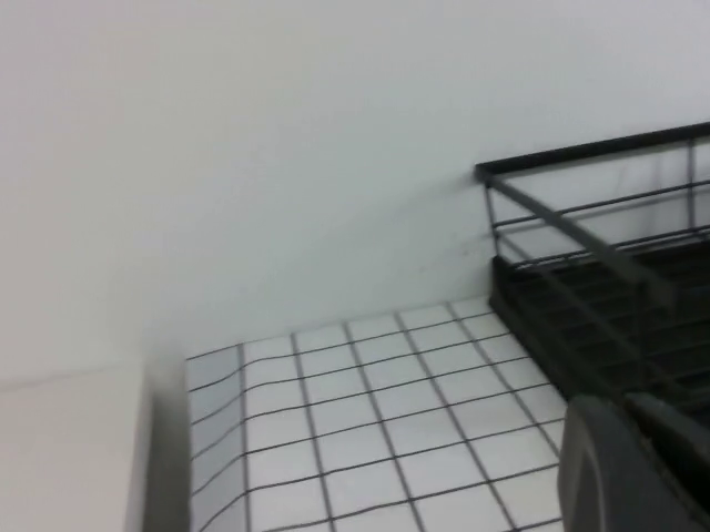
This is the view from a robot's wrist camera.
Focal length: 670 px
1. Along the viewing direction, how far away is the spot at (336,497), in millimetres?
347 millimetres
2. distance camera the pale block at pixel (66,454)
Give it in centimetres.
40.5 centimetres
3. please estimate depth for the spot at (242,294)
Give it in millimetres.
492 millimetres
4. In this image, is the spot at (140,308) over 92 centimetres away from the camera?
no
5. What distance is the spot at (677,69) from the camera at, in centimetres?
51.1 centimetres
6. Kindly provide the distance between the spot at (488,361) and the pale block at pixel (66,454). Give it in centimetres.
27.0 centimetres
